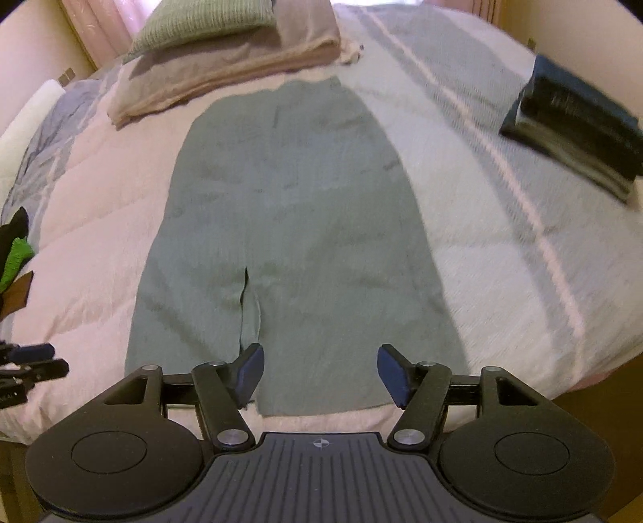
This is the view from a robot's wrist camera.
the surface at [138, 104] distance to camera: 0.634m.
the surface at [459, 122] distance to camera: 0.467m.
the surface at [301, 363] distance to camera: 0.327m.
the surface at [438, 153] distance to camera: 0.441m.
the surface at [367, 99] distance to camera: 0.534m.
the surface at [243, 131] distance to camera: 0.542m.
